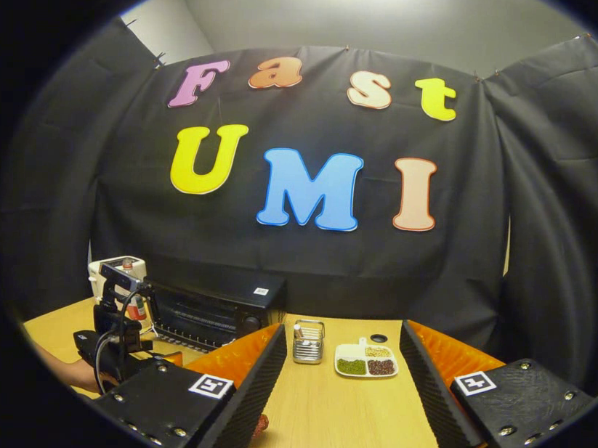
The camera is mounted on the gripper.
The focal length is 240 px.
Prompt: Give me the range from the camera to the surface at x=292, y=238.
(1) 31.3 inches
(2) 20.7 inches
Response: 1

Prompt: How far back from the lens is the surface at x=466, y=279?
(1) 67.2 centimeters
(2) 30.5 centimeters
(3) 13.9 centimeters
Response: 1

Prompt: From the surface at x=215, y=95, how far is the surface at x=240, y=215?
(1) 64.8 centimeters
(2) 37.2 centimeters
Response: 1

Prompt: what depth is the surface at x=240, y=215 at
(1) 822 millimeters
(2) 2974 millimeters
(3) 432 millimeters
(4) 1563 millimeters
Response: 1

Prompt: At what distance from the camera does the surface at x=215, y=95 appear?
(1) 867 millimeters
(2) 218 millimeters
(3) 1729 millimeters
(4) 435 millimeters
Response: 1

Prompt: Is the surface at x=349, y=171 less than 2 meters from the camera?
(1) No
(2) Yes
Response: 2

